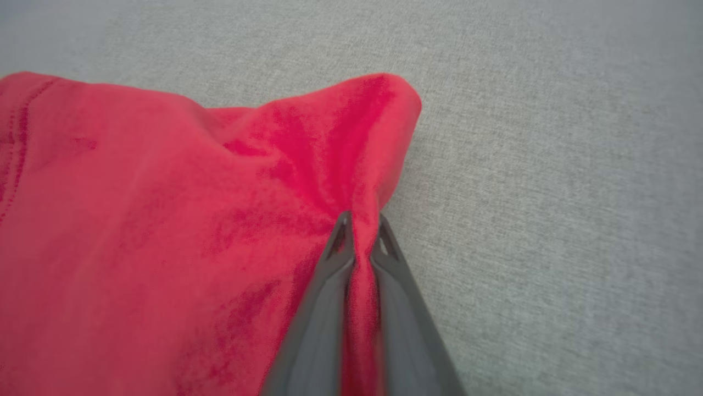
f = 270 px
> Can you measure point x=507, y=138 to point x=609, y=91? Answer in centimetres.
7.2 centimetres
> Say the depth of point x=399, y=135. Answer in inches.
4.0 inches
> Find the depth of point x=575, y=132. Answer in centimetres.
13.4 centimetres
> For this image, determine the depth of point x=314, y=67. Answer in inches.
6.9 inches
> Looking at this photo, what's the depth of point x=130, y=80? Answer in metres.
0.198 metres
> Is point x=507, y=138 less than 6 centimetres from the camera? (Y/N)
N
